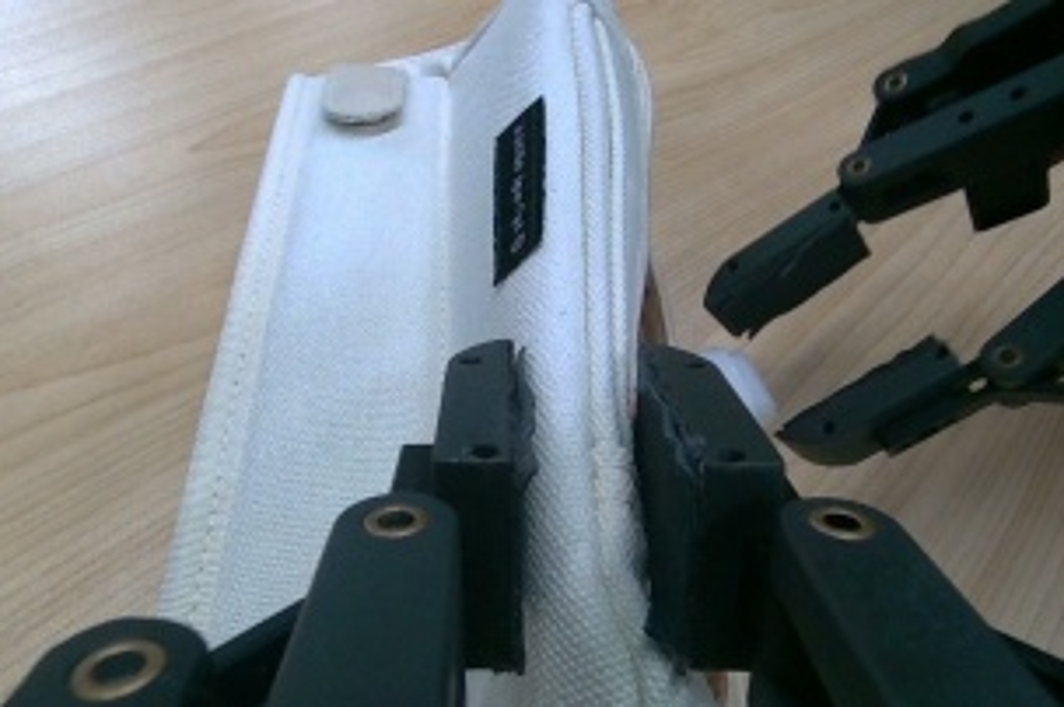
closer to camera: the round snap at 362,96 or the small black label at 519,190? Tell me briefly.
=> The small black label, it seems.
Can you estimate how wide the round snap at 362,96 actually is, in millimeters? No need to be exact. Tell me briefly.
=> Around 25mm, I'd say.
